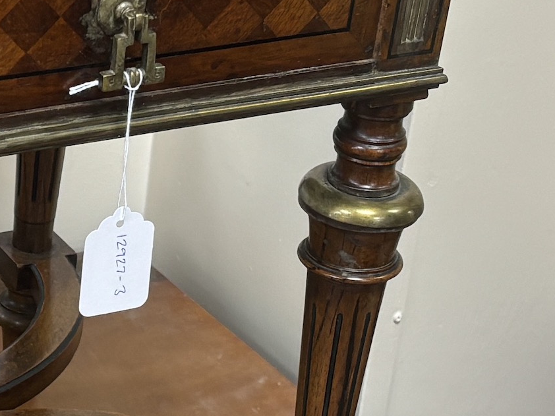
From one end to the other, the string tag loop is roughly 11.7 centimeters.
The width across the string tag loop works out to 3.2 centimeters.
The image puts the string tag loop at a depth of 115.8 centimeters.
